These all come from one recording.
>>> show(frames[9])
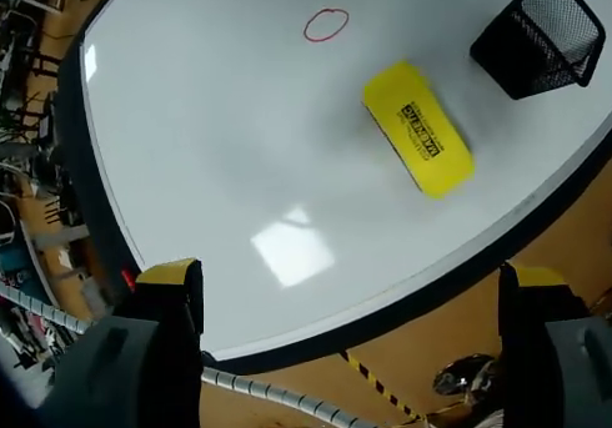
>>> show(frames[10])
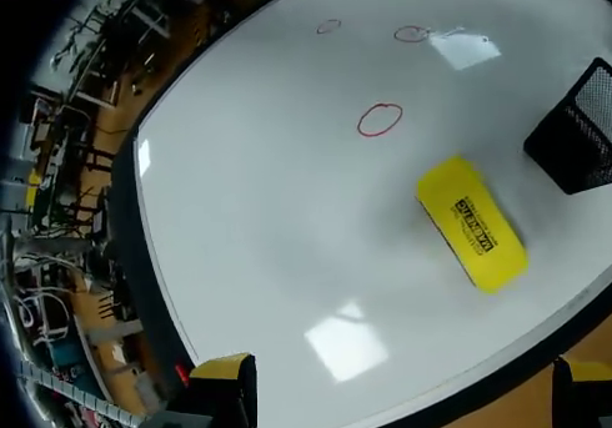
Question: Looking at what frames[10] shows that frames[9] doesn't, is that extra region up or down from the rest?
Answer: Up.

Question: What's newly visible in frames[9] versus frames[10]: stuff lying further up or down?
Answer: Down.

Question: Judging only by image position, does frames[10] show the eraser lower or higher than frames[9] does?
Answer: Lower.

